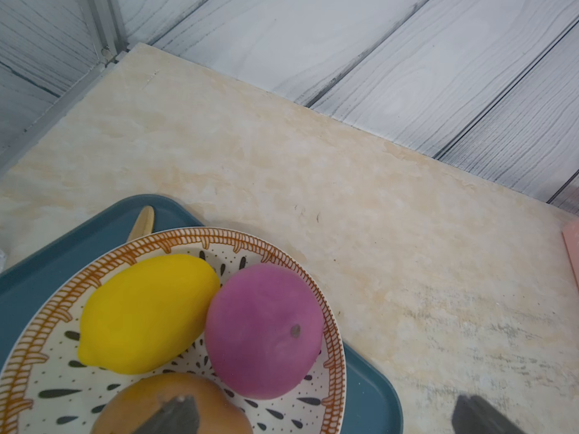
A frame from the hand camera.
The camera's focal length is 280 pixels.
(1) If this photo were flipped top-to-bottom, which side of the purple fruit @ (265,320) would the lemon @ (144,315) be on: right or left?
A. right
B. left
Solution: B
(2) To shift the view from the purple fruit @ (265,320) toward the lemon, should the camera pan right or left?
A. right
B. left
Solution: B
